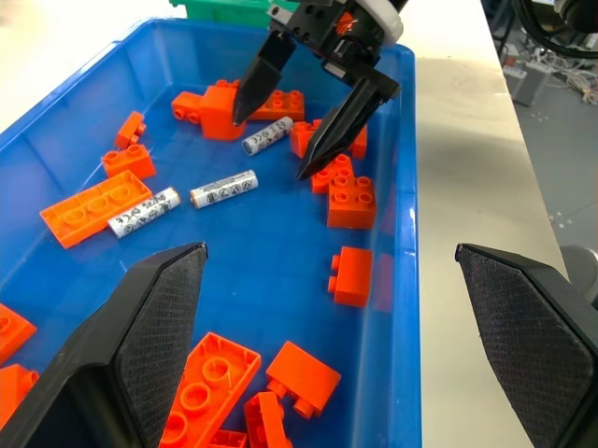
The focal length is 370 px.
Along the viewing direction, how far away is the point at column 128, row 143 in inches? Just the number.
11.0
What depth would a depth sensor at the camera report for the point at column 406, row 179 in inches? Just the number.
7.4
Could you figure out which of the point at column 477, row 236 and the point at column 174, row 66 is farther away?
point at column 174, row 66
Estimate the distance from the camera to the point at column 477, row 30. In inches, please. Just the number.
19.0
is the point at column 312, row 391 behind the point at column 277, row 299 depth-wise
no
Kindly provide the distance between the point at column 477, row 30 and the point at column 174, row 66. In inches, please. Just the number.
15.7
